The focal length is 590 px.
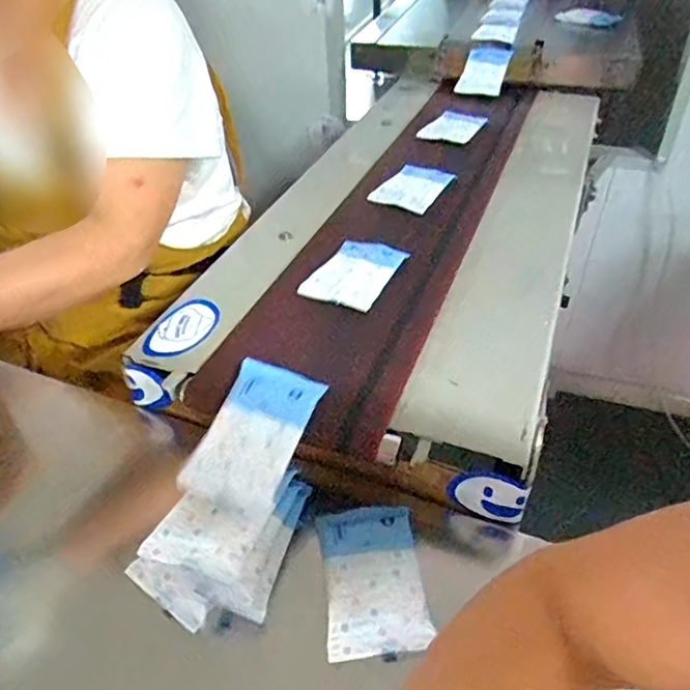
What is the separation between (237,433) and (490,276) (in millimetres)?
547

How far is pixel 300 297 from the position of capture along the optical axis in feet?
2.217

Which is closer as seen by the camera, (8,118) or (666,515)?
(666,515)

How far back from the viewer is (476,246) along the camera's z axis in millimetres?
897

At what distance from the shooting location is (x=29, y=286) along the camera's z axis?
0.541m

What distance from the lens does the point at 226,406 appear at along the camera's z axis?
0.542m

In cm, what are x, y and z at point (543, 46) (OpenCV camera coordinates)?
(42.0, -63.3, 124.6)

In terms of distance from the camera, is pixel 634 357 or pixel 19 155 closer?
pixel 19 155

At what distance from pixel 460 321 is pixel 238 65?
0.975 meters

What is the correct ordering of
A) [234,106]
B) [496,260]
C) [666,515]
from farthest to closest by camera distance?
[234,106] > [496,260] > [666,515]

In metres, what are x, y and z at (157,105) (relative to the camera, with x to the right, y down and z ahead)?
(-0.195, -0.250, 0.614)

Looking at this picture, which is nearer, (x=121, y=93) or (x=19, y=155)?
(x=121, y=93)

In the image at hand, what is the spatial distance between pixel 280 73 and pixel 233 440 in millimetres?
1172

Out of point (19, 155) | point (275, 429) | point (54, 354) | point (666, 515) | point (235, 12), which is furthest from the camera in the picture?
point (235, 12)

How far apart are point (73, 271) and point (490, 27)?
40.94 inches

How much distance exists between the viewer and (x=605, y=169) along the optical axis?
1359 millimetres

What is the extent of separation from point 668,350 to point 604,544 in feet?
4.800

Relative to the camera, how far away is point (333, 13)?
1280 millimetres

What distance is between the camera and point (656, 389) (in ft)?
5.552

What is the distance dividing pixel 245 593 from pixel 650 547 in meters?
0.307

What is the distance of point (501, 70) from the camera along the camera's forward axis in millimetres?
1166

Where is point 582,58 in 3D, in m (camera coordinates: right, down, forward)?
(0.488, -0.588, 1.207)

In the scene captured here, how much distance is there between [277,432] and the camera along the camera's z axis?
520 mm
